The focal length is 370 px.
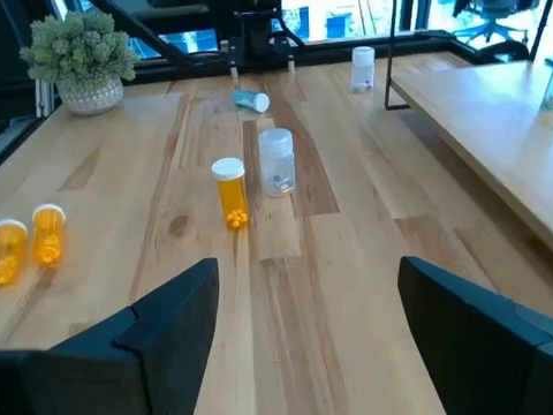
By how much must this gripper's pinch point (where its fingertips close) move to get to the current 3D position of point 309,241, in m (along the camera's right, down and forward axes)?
(0.017, 0.011, 0.215)

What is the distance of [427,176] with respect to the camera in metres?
0.388

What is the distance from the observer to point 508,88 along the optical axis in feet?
1.453

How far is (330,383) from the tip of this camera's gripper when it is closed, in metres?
0.144

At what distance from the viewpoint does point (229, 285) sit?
11.43 inches

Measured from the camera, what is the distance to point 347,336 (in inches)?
9.71

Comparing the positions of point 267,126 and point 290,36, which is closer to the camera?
point 267,126

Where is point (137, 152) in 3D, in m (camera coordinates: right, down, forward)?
(-0.178, -0.070, 0.479)

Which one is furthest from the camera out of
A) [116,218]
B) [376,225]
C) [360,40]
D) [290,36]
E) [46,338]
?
[360,40]

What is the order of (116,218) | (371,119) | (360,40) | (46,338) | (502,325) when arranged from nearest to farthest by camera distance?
(502,325) → (46,338) → (116,218) → (371,119) → (360,40)

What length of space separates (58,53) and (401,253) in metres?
0.518

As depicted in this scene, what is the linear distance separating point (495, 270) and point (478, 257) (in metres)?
0.016

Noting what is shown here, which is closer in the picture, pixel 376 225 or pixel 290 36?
pixel 376 225

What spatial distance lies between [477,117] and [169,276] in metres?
0.345

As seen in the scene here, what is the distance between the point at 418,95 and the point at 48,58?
1.625 feet

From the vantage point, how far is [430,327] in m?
0.087

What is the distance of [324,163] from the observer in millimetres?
424

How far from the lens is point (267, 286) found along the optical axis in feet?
0.939

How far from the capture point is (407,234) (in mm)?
321

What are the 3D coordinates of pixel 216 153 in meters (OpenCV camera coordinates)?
(-0.074, -0.066, 0.461)

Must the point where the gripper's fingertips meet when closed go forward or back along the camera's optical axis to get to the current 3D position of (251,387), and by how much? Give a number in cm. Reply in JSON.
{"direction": "forward", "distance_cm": 11.4}

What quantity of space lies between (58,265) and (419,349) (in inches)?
12.64

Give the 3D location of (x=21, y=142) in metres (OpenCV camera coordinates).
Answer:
(-0.370, -0.094, 0.540)

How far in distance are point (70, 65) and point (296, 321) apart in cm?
48.6

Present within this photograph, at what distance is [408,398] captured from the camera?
0.212 meters

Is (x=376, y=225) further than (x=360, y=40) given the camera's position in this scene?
No

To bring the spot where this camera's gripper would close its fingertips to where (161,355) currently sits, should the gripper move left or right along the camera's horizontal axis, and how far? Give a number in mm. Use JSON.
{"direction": "left", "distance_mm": 32}
